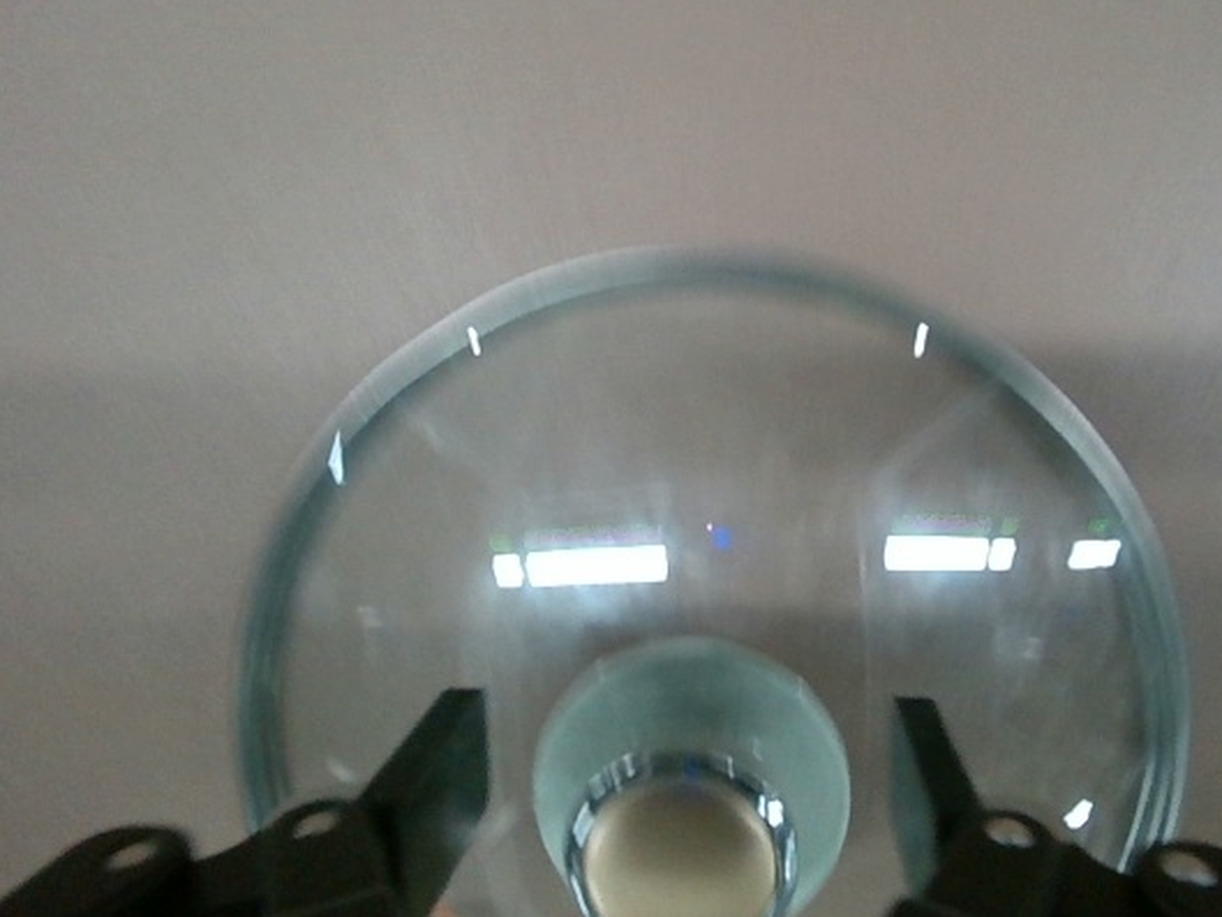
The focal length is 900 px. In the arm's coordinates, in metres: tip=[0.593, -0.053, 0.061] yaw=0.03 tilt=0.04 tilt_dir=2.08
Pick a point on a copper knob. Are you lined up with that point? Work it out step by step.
Copper knob: pixel (684, 853)
Going straight down, the gripper lands at: (687, 761)
Error right in the image ≈ 0.001 m
Error up in the image ≈ -0.012 m
Image right, in the arm's axes = (cos(yaw), sin(yaw)) = (cos(0.03), sin(0.03)) = (1.000, 0.030)
Image up, in the arm's axes = (-sin(yaw), cos(yaw)) = (-0.030, 1.000)
Move = error right · image right + error up · image up = 0.001 · (1.000, 0.030) + (-0.012) · (-0.030, 1.000) = (0.001, -0.012) m
Goal = tip + move = (0.593, -0.053) + (0.001, -0.012) = (0.594, -0.065) m
Length of the move = √(0.001² + (-0.012)²) = 0.012 m
Lined up (within 0.02 m)? 0.012 < 0.02, so yes
